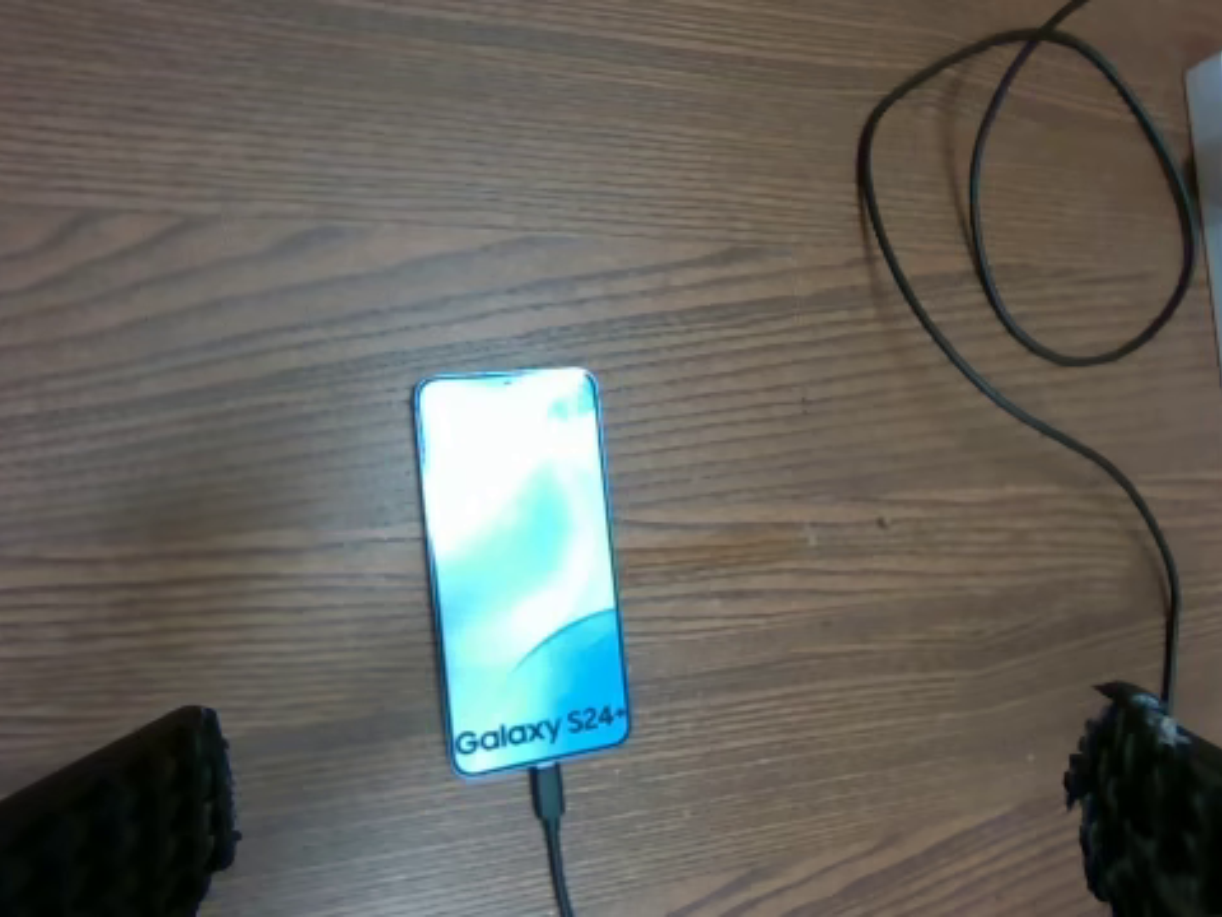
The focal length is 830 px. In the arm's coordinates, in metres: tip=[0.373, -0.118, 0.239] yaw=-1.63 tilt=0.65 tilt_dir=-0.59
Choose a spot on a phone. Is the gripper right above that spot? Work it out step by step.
Phone: at (512, 441)
Where the gripper would land: (400, 599)
Gap right in the picture: about 0.041 m
Gap up in the picture: about 0.063 m
Picture right, in the arm's axes = (cos(yaw), sin(yaw)) = (cos(-1.63), sin(-1.63)) = (-0.059, -0.998)
Picture up, in the arm's axes = (-sin(yaw), cos(yaw)) = (0.998, -0.059)
Move = gap right * picture right + gap up * picture up = 0.041 * (-0.059, -0.998) + 0.063 * (0.998, -0.059) = (0.060, -0.045) m
Target = tip + move = (0.373, -0.118) + (0.060, -0.045) = (0.433, -0.163) m
Length of the move = sqrt(0.060^2 + (-0.045)^2) = 0.075 m
Lined up (within 0.02 m)? 0.075 >= 0.02, so no
